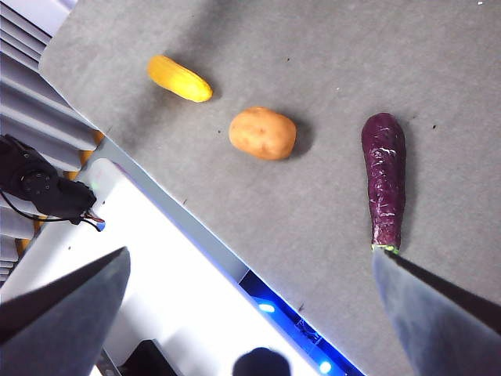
Q1. A speaker who always confuses left and right asks for 'the right one' of the potato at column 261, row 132 and the eggplant in this picture. Which do they actually want, the eggplant or the potato?
A1. The potato.

Q2. Viewed in portrait after an anticlockwise quarter-turn, does the eggplant lie toward the bottom or top?
A2. Top.

